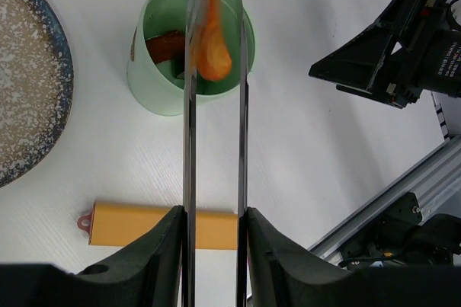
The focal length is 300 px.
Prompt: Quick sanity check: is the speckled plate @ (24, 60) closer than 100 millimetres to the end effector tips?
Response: No.

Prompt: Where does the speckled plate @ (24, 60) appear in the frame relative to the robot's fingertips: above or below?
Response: Above.

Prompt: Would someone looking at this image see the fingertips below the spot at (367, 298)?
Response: No.

